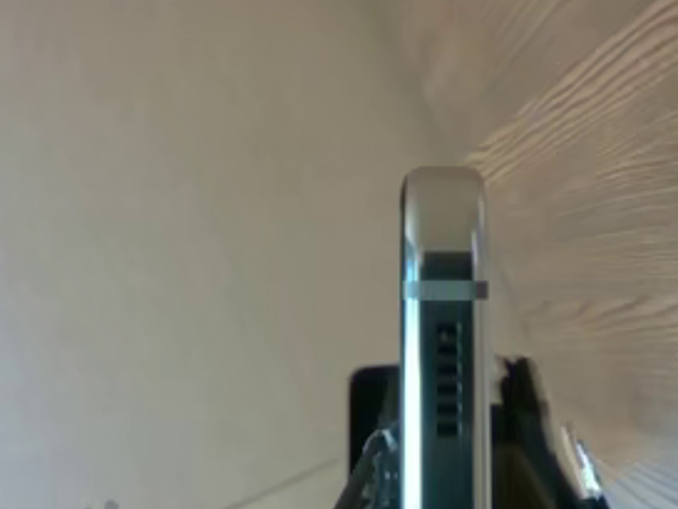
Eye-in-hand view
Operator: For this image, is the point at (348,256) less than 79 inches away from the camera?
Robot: Yes
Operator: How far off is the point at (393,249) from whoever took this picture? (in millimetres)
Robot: 860 millimetres
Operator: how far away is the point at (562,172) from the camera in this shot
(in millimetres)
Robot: 576 millimetres
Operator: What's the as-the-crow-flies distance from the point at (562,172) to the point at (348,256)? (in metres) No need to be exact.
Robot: 0.32 metres
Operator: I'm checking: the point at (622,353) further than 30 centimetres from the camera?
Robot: Yes
